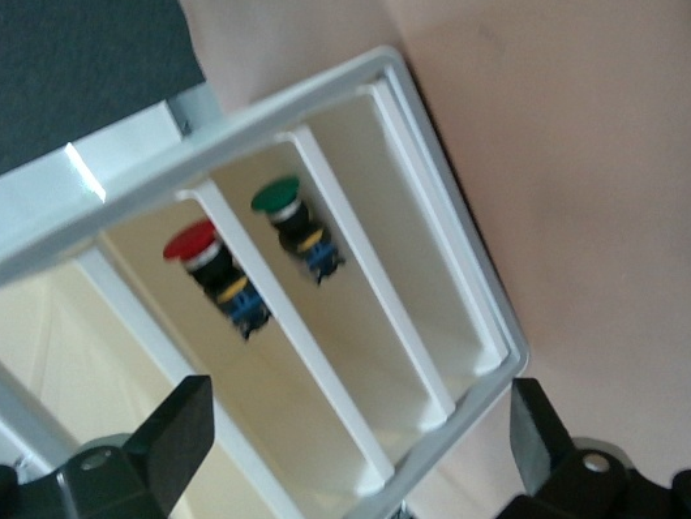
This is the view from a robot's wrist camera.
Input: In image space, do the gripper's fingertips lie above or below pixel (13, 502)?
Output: The gripper's fingertips appear above pixel (13, 502) in the shot.
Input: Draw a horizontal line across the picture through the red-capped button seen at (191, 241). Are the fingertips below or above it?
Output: The fingertips appear below the red-capped button seen at (191, 241) in the picture.
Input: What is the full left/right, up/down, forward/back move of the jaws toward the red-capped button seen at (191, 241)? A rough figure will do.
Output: It's 11 cm left, 3 cm up and 14 cm forward.
